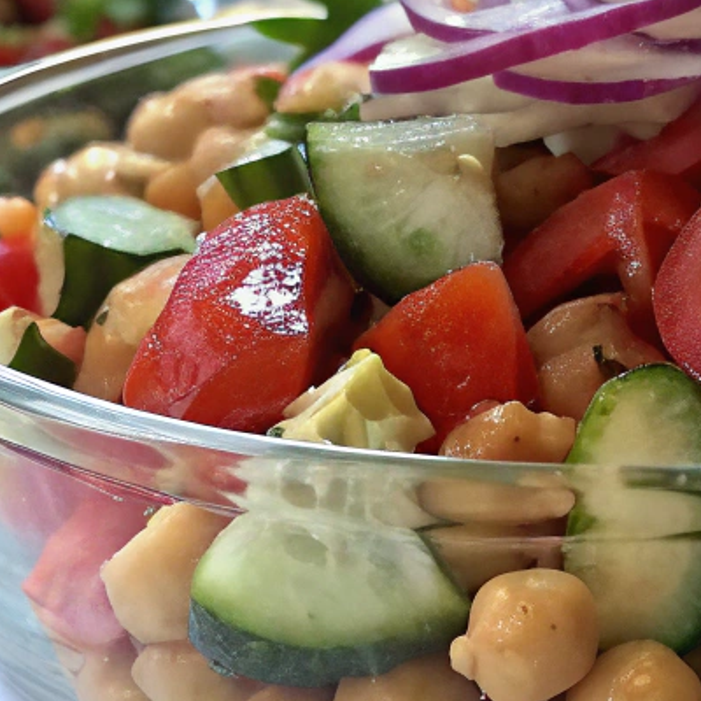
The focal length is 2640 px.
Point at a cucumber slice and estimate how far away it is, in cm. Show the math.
Location: (659, 524)
Edge pixels: (649, 367), (663, 642)
Apparent size = sqrt((663 - 649)**2 + (642 - 367)**2) = 275 px
True size ~ 2.2 cm
Depth = focal length * true size / apparent size = 2640 * 2.2 / 275 = 21.1 cm
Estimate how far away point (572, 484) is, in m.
0.20
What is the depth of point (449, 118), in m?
0.28
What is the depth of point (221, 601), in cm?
22.0
